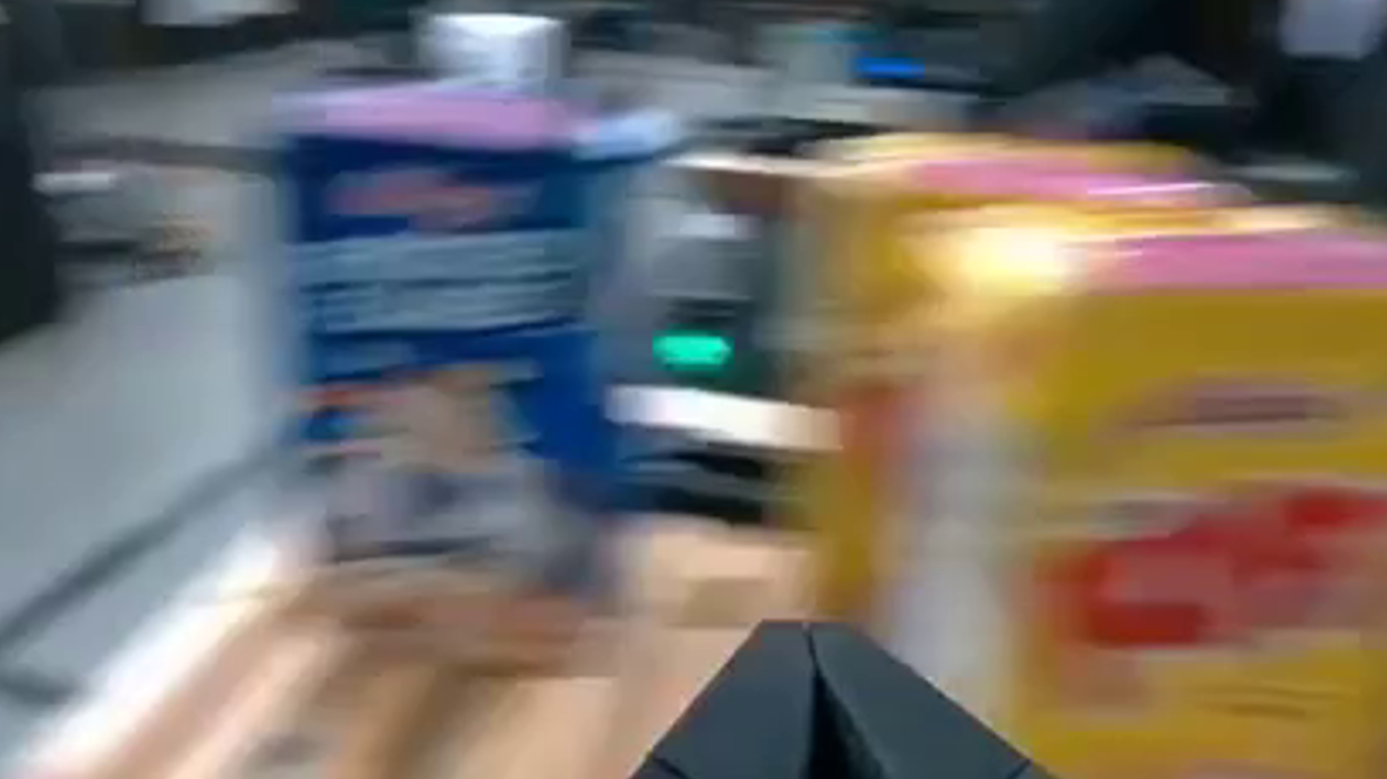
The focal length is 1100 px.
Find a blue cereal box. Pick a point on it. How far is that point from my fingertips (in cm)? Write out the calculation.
Where the fingertips would meet: at (816, 674), depth ≈ 11.0 cm
Blue cereal box: at (453, 389), depth ≈ 23.2 cm
Ahead = object depth − fingertip depth = 23.2 − 11.0 = 12.2 cm
Right of the fingertips ≈ -6.5 cm
Down from the fingertips ≈ -3.8 cm
Distance = √(ahead² + right² + down²) = √(12.2² + (-6.5)² + (-3.8)²) = 14.3 cm
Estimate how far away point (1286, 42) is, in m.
0.312
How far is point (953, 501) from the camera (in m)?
0.171
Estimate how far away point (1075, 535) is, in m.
0.156
